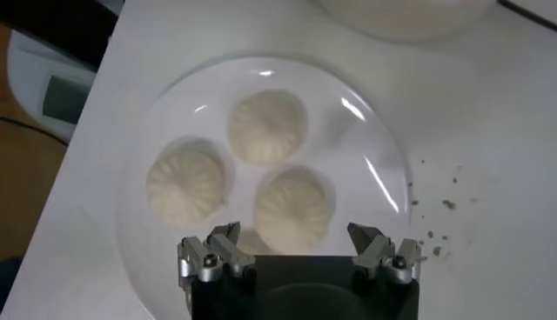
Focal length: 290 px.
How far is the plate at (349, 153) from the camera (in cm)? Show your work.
Real span ≈ 30.7 cm
Edge pixels: (116, 223), (381, 122)
Span in the image = √((381 - 116)² + (223 - 122)²) = 284 px
Depth = focal length · real span / span in the image = 290 · 30.7 / 284 = 31.3 cm
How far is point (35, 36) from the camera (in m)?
0.669
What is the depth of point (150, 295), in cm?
29.8
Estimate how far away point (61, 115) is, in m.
0.852
